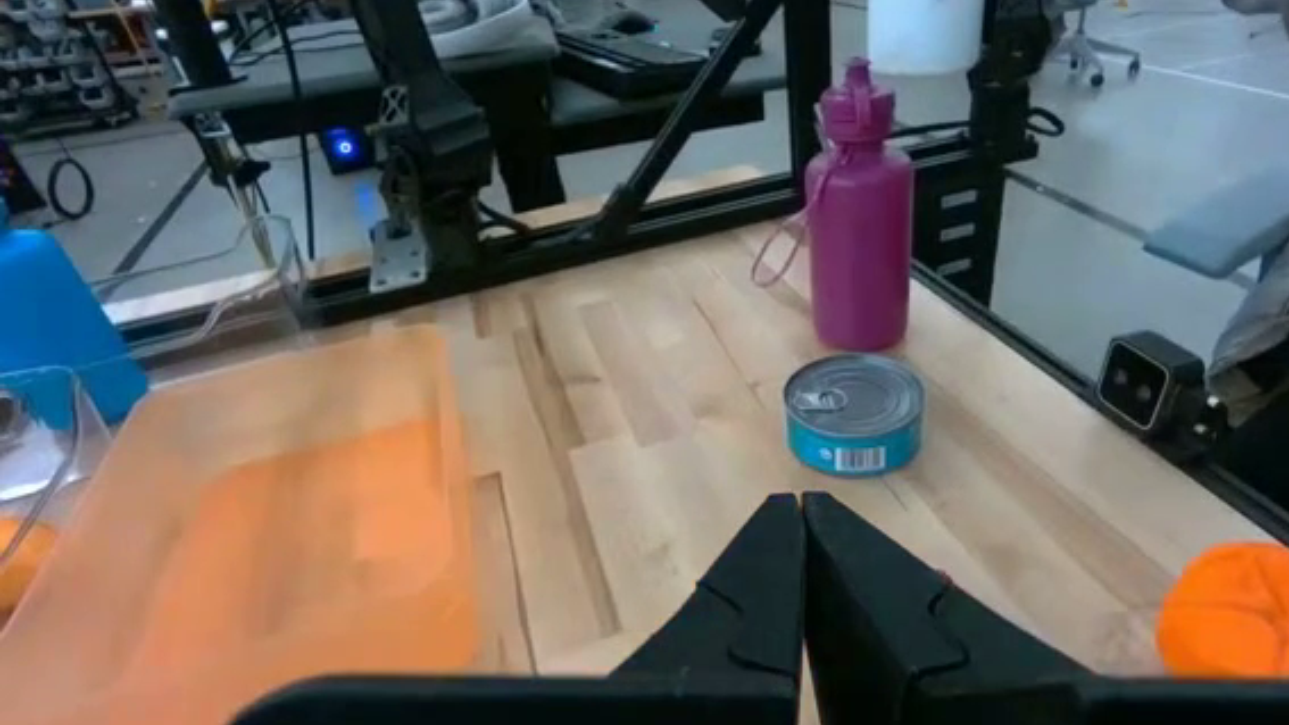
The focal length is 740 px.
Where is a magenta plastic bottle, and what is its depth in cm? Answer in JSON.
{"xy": [860, 171], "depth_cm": 47.1}
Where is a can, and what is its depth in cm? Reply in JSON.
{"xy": [855, 394], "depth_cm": 44.9}
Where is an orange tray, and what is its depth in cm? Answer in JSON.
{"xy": [255, 569], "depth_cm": 41.8}
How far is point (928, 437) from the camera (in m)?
0.458
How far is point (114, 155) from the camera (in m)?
4.653
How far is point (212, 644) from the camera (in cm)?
37.6
